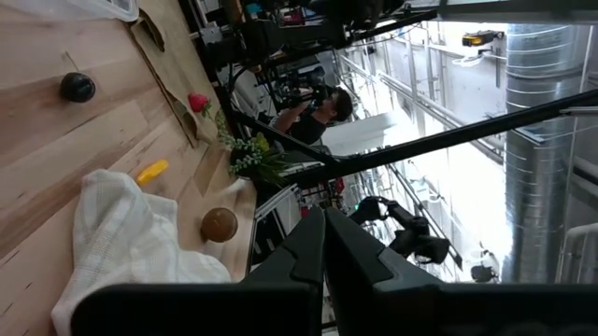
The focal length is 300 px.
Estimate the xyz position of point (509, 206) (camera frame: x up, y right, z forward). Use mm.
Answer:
(-298, 1729, 2485)

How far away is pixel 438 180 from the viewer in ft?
13.533

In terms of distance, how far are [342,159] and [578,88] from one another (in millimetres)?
1964

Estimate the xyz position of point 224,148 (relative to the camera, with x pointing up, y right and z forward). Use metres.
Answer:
(0.047, -0.165, 0.655)

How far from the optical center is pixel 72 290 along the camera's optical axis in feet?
0.672

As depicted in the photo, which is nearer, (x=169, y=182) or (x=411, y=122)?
(x=169, y=182)

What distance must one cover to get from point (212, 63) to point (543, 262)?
306.5 cm

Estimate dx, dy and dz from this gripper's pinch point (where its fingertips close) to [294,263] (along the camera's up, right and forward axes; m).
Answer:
(-0.001, -0.011, -0.045)

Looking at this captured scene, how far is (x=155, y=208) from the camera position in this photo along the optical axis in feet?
1.082

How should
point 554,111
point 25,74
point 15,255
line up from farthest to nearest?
point 554,111, point 25,74, point 15,255

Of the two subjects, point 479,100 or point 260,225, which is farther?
point 479,100

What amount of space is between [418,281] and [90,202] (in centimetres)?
25.7

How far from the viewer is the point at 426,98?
388.8 centimetres

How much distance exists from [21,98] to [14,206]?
0.083 meters

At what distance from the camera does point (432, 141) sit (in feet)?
2.513

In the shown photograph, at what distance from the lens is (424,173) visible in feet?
14.312

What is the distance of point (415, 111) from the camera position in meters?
4.145

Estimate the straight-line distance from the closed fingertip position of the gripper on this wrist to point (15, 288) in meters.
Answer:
0.209

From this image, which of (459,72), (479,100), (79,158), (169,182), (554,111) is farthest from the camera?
(459,72)

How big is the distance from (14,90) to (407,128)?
4.290m

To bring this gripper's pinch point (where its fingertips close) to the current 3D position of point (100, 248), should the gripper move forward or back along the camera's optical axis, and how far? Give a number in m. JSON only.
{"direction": "forward", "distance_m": 0.113}

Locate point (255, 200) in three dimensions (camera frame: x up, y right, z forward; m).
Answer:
(-0.077, -0.119, 0.795)

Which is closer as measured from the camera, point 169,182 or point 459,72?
point 169,182

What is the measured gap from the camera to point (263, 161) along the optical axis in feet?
2.173

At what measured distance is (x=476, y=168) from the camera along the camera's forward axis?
330.6cm

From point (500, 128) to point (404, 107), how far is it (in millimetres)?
3802

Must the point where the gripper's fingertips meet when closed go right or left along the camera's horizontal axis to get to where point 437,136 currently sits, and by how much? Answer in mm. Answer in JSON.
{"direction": "right", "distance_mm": 337}
